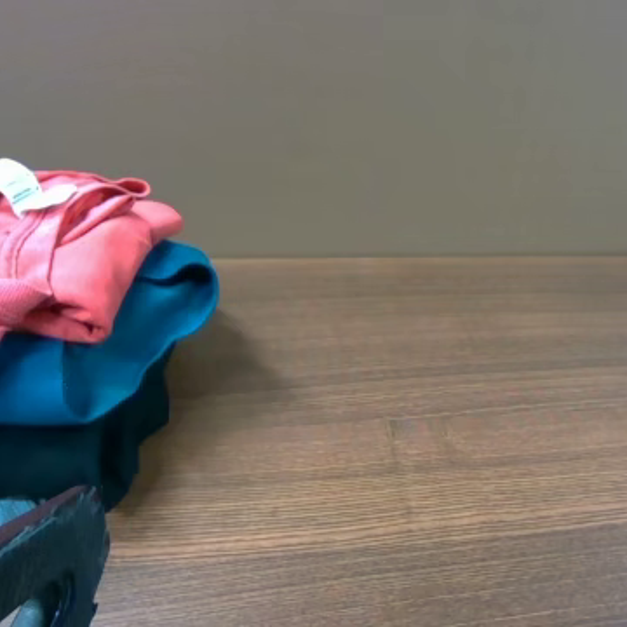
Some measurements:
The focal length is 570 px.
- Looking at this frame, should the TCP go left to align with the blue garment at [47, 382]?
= Yes.
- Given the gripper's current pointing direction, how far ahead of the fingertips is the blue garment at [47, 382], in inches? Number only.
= 5.9
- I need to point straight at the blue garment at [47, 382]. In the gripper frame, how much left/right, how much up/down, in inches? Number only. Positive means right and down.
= [-6.2, 2.8]
